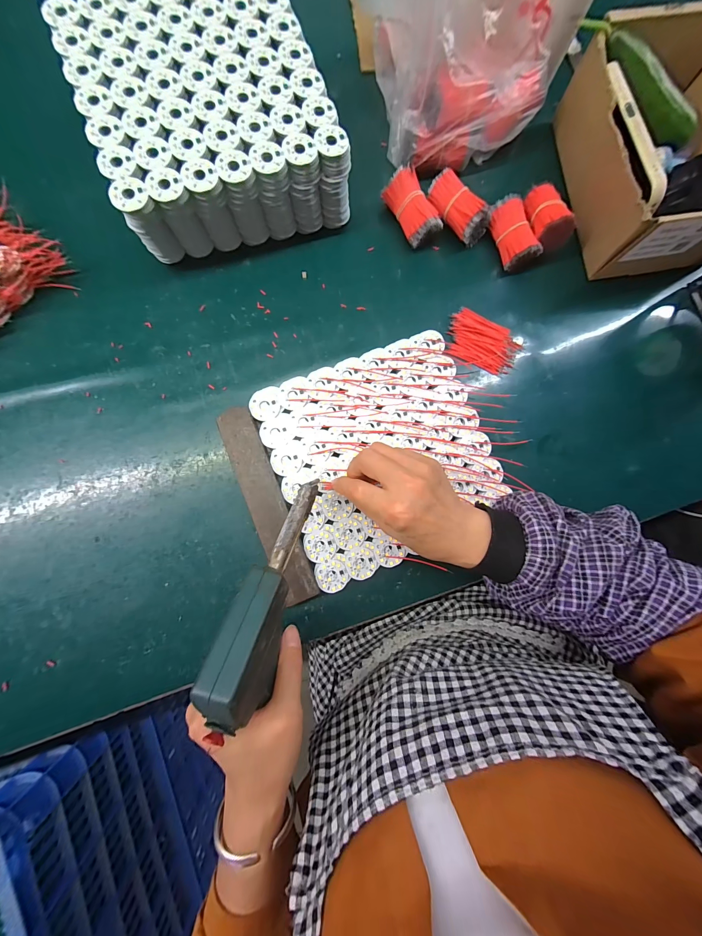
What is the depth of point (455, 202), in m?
0.338
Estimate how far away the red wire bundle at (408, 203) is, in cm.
35.0
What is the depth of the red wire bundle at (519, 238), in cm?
35.7
